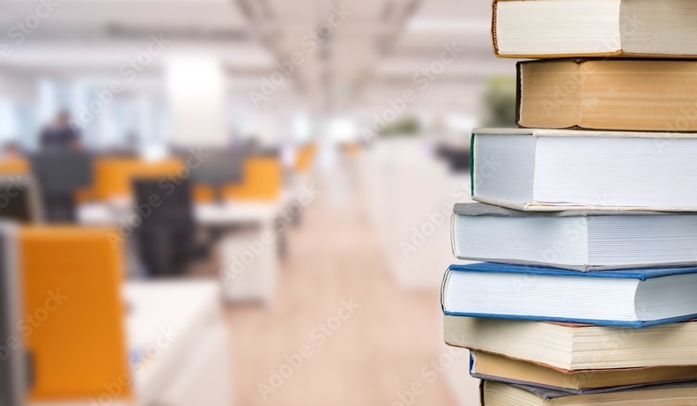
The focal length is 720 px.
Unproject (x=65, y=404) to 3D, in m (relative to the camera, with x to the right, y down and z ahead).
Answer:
(-0.48, 0.34, 1.23)

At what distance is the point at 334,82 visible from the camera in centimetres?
1749

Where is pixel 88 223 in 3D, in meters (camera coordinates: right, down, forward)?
(-1.51, 0.12, 4.20)

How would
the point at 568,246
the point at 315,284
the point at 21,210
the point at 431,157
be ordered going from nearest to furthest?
the point at 568,246
the point at 21,210
the point at 315,284
the point at 431,157

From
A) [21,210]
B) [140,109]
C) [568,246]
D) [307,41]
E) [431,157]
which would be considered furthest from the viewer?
[140,109]

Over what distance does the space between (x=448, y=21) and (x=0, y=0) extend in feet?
14.4

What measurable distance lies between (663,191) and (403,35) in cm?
867

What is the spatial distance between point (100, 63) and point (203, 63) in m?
2.56

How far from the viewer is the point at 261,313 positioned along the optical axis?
414 centimetres

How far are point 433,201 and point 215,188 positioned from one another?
1.45 meters

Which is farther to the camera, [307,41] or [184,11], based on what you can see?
[307,41]

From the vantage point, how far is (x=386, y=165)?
5809 millimetres

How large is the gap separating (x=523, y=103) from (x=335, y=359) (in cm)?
288

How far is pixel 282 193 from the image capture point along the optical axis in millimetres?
5712

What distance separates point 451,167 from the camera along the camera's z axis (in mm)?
4523

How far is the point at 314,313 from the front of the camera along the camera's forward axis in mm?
4113

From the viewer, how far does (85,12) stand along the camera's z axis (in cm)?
723

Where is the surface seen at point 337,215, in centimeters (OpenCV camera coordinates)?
(-13, 15, 888)

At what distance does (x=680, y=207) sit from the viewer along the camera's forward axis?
1.46 feet

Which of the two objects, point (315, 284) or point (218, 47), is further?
point (218, 47)

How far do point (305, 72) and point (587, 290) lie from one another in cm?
1459

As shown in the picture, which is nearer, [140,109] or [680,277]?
[680,277]

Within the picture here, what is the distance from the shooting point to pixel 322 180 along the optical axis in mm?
14654
